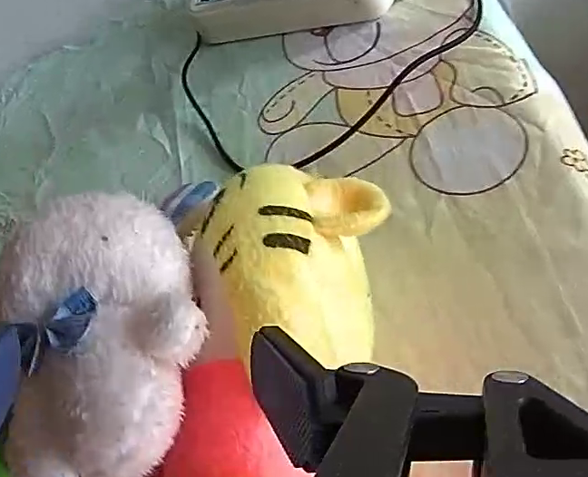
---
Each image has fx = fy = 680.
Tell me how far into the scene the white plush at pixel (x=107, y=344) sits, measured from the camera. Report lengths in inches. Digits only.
8.0

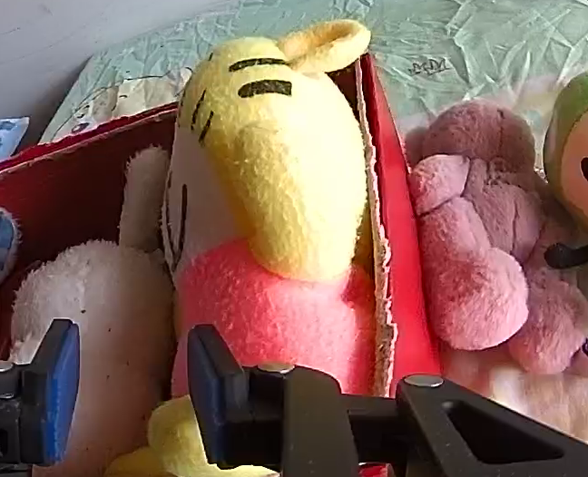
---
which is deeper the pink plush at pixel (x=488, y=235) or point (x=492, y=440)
pink plush at pixel (x=488, y=235)

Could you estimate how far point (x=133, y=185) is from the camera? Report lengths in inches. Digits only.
11.5

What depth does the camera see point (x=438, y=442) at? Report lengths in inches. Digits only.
3.2

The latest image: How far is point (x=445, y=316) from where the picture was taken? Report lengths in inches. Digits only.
10.3

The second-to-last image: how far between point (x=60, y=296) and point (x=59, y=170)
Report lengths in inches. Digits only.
11.8

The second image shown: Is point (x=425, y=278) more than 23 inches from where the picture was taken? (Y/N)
N.

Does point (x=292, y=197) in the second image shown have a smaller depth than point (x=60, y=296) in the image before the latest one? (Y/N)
Y.

